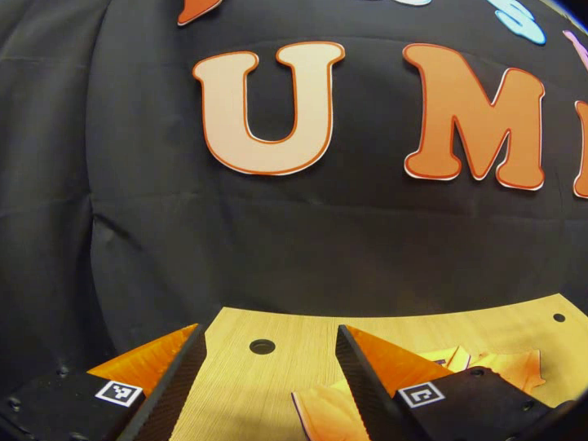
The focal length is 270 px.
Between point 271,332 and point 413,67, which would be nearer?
point 413,67

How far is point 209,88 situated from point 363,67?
0.331 metres

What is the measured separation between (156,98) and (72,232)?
406 mm

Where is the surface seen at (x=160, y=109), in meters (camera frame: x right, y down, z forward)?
(-0.301, -0.290, 0.490)

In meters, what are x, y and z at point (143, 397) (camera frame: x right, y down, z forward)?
(-0.053, 0.074, 0.061)

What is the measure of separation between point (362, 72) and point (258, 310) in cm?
65.6

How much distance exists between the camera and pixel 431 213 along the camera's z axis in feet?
1.626

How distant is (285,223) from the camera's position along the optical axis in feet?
1.793

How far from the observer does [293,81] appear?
451 millimetres

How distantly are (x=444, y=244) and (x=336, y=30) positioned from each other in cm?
57.0

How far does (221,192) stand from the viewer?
1.788 ft

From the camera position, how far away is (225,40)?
44.3cm

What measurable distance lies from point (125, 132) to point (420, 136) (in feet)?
2.085

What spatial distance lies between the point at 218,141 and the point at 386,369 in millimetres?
538

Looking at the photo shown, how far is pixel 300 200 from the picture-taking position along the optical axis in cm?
52.8

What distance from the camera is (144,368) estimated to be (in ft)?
0.277

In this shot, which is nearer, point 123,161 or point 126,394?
point 126,394

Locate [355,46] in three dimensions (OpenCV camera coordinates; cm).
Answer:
(13.5, -39.7, 40.5)

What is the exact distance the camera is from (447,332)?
0.508 meters

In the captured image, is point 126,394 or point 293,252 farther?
point 293,252

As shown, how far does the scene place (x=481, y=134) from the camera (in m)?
0.410
